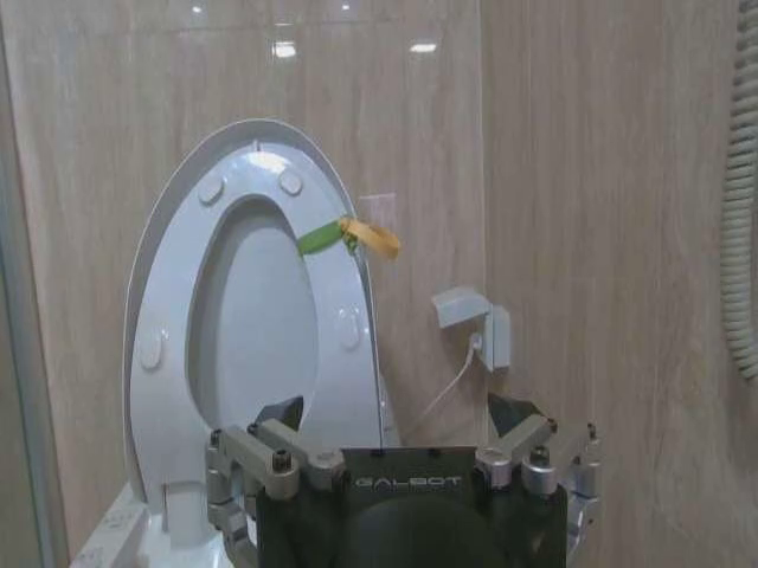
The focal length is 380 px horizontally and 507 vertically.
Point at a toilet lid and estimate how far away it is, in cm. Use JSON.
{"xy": [243, 324], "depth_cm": 63.3}
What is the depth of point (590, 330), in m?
0.53
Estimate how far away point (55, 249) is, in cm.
86.7
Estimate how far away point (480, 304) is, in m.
0.83
